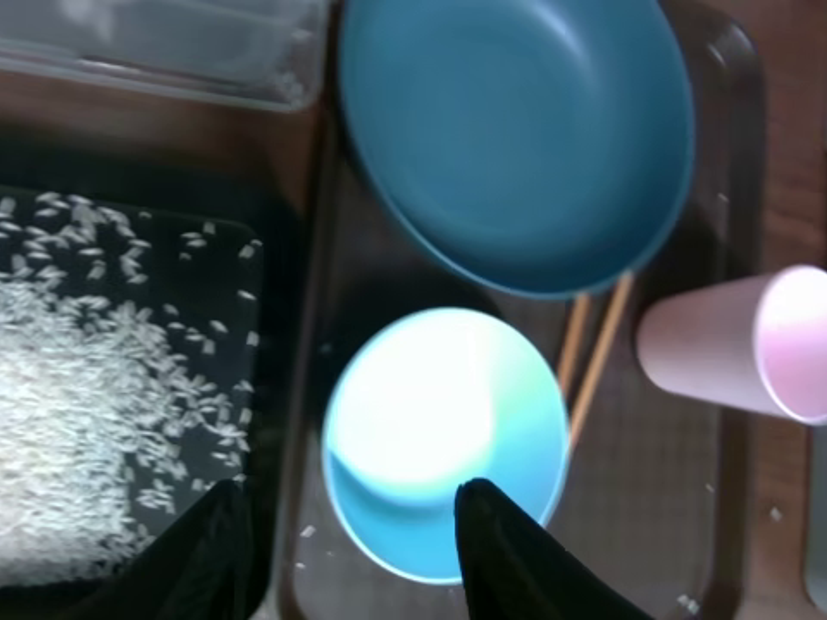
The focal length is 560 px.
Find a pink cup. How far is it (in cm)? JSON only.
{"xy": [752, 345], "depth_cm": 25.8}
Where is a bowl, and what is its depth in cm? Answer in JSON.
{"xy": [445, 414], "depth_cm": 29.5}
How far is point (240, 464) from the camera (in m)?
0.265
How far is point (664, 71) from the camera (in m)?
0.307
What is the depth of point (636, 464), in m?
0.339
